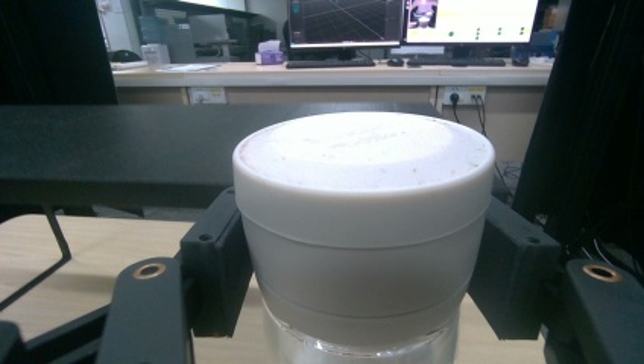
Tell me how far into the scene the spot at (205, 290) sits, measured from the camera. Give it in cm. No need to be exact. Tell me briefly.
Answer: Somewhere near 7 cm.
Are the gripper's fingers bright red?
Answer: No, they are dark grey.
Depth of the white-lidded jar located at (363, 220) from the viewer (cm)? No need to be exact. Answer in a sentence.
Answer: The white-lidded jar located at (363, 220) sits about 5 cm away.
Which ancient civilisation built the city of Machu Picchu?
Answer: Machu Picchu was built by the Inca civilisation.
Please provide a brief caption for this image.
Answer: Robotic gripper holding a white-topped clear container
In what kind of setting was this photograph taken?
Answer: It was taken indoors, in what appears to be an office or laboratory workspace.
